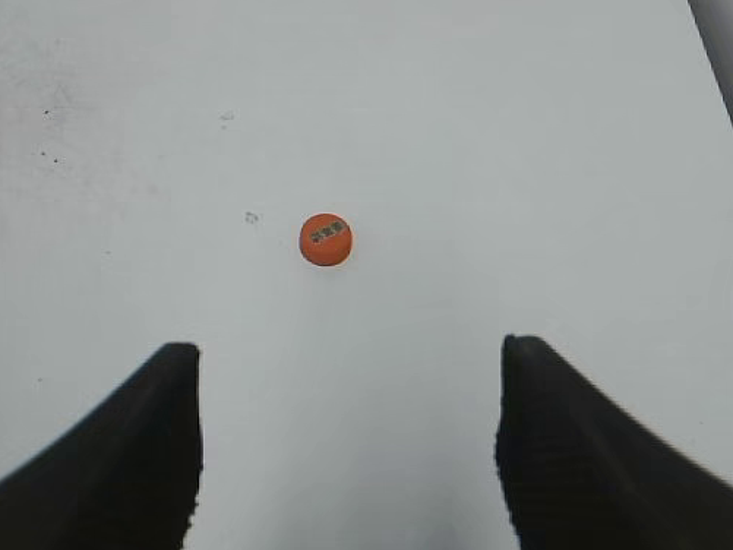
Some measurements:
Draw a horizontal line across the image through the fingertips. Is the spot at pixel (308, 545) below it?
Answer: yes
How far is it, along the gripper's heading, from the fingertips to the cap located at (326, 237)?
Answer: 0.262 metres
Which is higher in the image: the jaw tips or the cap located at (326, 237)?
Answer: the cap located at (326, 237)
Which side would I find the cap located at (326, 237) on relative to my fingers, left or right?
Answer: left
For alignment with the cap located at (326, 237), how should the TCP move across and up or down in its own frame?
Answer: left by 0.011 metres, down by 0.086 metres
